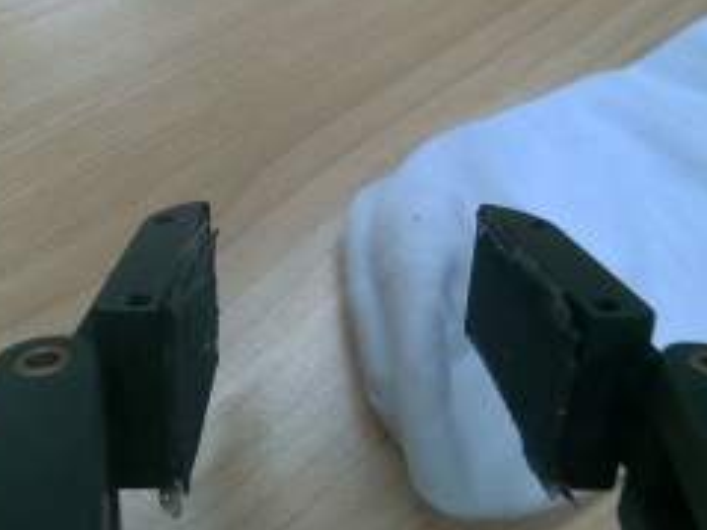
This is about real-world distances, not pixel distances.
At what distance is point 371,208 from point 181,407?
89 mm

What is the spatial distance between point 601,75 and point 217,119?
0.11 metres

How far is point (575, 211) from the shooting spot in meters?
0.17

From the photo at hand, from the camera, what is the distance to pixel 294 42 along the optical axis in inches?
7.44

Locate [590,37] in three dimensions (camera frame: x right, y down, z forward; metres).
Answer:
(0.071, -0.069, 0.200)

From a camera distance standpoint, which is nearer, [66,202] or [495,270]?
[495,270]

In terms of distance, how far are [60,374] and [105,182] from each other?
103 millimetres

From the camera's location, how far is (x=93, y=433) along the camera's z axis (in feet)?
0.20

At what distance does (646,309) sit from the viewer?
0.260 feet

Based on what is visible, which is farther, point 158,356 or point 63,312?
point 63,312

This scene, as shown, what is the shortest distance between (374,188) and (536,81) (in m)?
0.06

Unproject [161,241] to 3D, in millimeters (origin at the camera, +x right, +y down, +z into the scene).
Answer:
(-29, -3, 93)

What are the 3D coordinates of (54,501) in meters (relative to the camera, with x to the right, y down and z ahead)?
(-0.026, 0.021, 0.054)

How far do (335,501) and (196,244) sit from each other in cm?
6.7

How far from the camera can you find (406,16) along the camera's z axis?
0.20 m

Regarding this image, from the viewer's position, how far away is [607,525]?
136 millimetres

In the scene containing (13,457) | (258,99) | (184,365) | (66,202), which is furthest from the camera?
(258,99)

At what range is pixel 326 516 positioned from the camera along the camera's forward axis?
13.1cm

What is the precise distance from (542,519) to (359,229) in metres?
0.07

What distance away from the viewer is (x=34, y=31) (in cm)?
18.3

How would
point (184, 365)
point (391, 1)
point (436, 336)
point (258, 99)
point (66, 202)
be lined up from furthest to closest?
1. point (391, 1)
2. point (258, 99)
3. point (66, 202)
4. point (436, 336)
5. point (184, 365)

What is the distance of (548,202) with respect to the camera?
0.17 m

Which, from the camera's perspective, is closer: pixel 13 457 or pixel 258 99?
pixel 13 457
